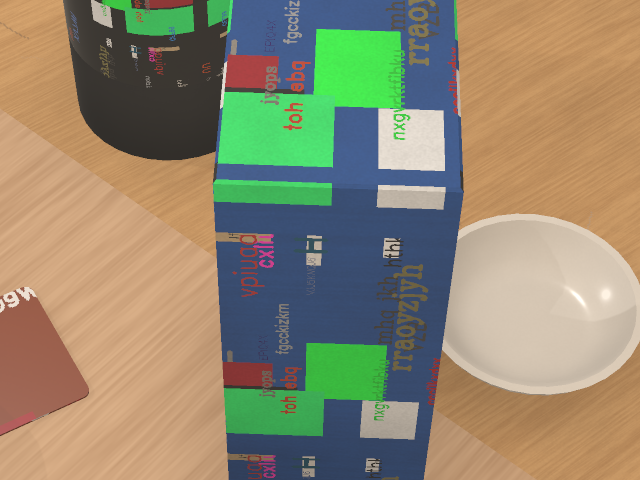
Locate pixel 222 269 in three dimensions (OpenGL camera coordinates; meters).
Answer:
(-0.025, -0.007, -0.393)

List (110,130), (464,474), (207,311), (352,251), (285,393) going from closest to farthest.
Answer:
(352,251) < (285,393) < (464,474) < (207,311) < (110,130)

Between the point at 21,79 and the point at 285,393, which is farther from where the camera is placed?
the point at 21,79

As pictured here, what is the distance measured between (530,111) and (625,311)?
0.370 ft

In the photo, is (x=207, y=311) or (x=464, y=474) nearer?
(x=464, y=474)

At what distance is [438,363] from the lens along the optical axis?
16.66 inches

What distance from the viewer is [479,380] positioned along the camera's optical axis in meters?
0.54

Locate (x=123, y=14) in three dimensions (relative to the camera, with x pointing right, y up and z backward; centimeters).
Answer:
(-6.9, 7.9, -54.5)

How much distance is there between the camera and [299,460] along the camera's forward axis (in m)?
0.47

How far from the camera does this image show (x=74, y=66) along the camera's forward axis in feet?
1.96

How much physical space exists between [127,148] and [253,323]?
0.681ft

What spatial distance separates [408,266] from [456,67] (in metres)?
0.05

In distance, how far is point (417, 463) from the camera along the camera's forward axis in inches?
18.30

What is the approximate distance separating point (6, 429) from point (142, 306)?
0.221ft

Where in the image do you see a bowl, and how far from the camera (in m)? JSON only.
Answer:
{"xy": [539, 305], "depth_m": 0.557}

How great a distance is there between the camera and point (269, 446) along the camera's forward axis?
1.508 feet

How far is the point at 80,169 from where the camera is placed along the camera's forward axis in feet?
1.96

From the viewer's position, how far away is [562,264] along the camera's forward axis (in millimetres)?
564
